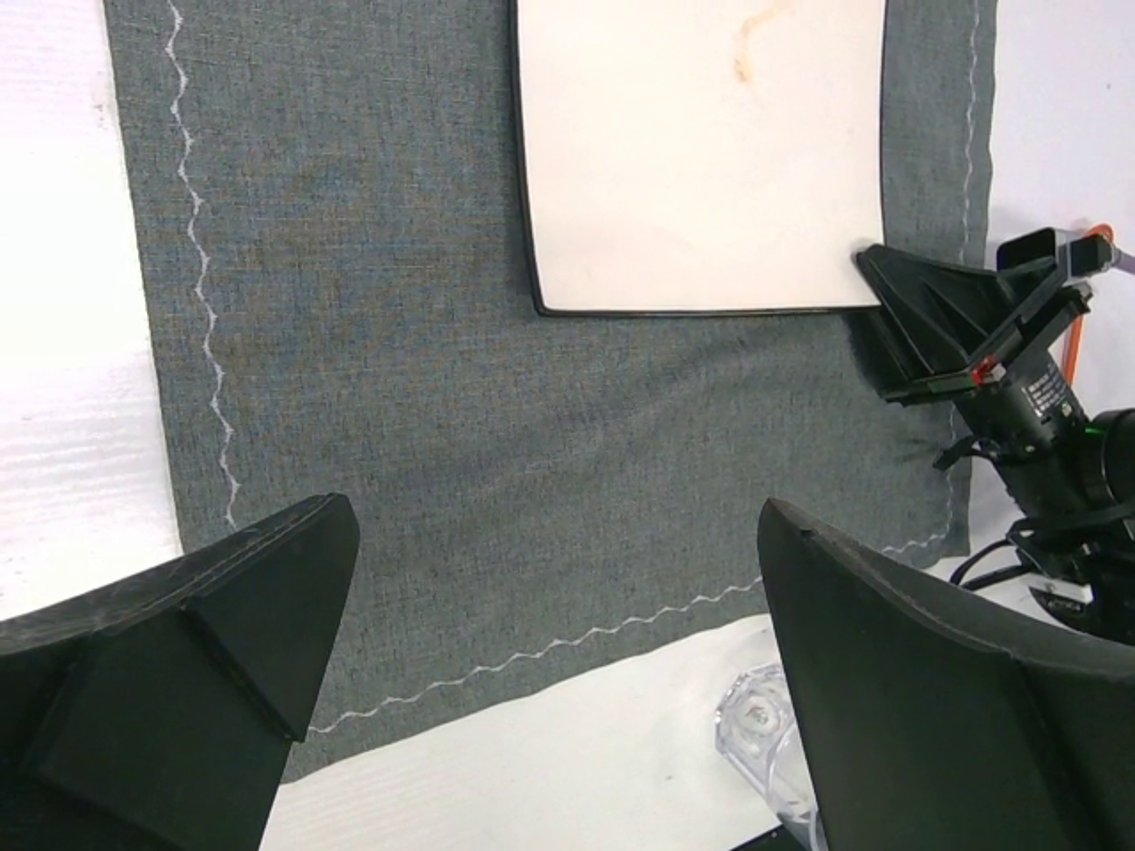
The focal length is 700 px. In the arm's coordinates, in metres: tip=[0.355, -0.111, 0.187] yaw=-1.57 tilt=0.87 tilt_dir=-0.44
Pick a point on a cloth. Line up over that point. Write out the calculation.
Cloth: at (557, 483)
Going straight down, the gripper lands at: (390, 424)
Offset right in the picture ≈ 0.081 m
Offset up in the picture ≈ -0.032 m
Picture right, in the arm's axes = (cos(yaw), sin(yaw)) = (cos(-1.57), sin(-1.57)) = (0.001, -1.000)
Picture up, in the arm's axes = (-sin(yaw), cos(yaw)) = (1.000, 0.001)
Move = offset right × picture right + offset up × picture up = 0.081 × (0.001, -1.000) + (-0.032) × (1.000, 0.001) = (-0.032, -0.081) m
New position = tip + move = (0.355, -0.111) + (-0.032, -0.081) = (0.323, -0.192) m
Distance to move = √((-0.032)² + (-0.081)²) = 0.087 m
Lined up to begin with (within 0.02 m)? 0.087 ≥ 0.02, so no
